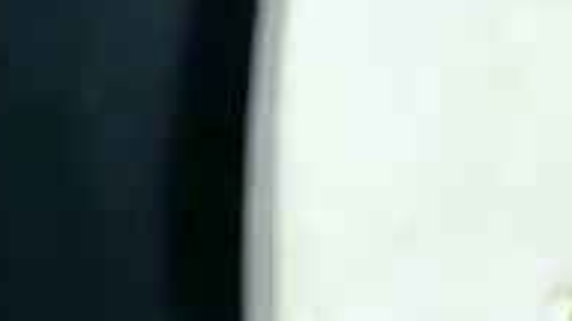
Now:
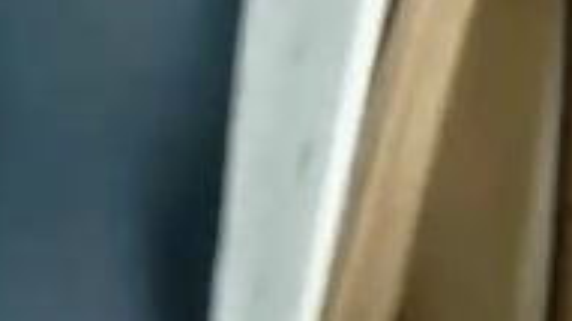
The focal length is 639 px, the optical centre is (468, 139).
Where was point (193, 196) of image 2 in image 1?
hidden
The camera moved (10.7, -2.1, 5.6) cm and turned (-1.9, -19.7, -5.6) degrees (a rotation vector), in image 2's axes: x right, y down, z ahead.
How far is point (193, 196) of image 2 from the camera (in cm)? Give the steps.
In image 1: hidden, so can't triangulate
Depth ≈ 18.0 cm
